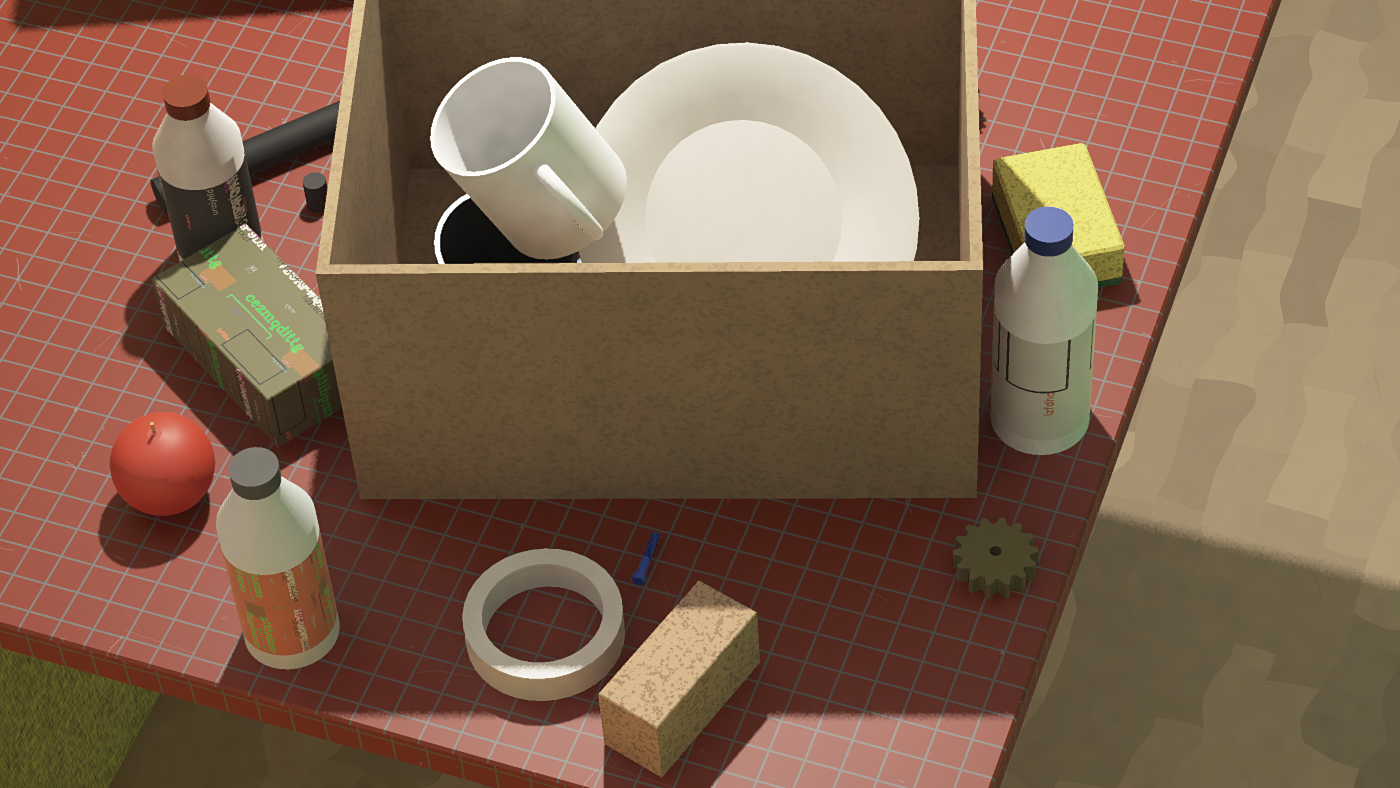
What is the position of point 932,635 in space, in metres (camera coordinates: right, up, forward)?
(0.145, -0.151, 2.118)

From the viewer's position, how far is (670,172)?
2.19m

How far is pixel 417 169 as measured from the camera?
2.39 m

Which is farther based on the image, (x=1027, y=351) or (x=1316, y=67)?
(x=1316, y=67)

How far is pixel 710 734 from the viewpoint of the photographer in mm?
2078

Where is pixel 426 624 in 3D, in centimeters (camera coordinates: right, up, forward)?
(-17.3, -14.5, 214.1)

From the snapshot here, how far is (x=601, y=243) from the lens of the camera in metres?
2.17

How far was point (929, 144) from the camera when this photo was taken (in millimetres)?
2355

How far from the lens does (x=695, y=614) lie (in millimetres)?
2069

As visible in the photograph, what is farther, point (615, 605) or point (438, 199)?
point (438, 199)

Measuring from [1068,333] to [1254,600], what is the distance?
1.20 m

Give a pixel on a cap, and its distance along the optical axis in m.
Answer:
[315, 191], 2.357 m

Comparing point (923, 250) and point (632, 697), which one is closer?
point (632, 697)

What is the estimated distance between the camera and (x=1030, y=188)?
7.562ft

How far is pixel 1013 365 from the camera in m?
2.15

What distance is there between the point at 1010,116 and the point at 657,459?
0.42m

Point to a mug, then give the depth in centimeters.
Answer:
[547, 176], 205.3 centimeters

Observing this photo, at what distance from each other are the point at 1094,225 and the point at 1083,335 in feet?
0.57

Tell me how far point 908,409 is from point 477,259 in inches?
12.59
